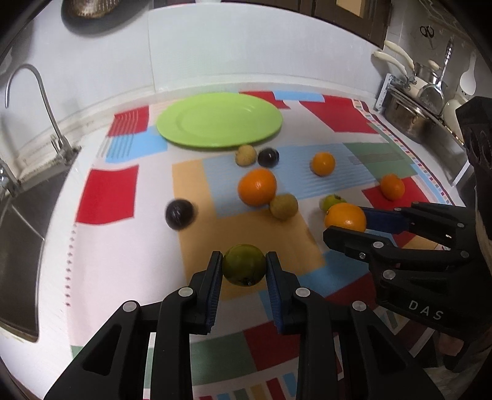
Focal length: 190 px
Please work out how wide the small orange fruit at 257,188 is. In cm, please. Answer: 3.8 centimetres wide.
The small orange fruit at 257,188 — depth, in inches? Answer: That's 6.9 inches.
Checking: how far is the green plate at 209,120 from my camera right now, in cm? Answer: 30.4 centimetres or so.
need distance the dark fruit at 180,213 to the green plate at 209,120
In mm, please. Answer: Roughly 214 millimetres.
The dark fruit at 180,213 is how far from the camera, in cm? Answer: 16.2 centimetres from the camera.
